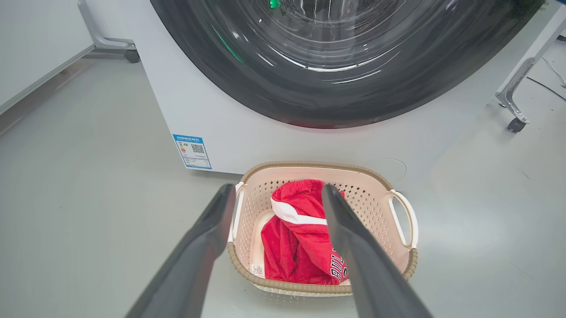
> Compute the depth of the white washing machine at <247, 132> in camera coordinates. Tell me briefly.
Estimated at 43.4 cm.
> does the blue label at <192, 151> exceed 90 cm in distance from the camera
nope
> I'd like to know which is nearer the camera: the basket at <309, 165> or the spot at <441, 207>. Answer in a sentence.
The basket at <309, 165> is closer to the camera.
> Please report the distance between the lens and the spot at <263, 236>. Tell me briefly.
Looks like 40.1 cm.
> How far is the spot at <121, 251> from where the picture was taken? Tell me briefly.
Estimated at 42.3 cm.
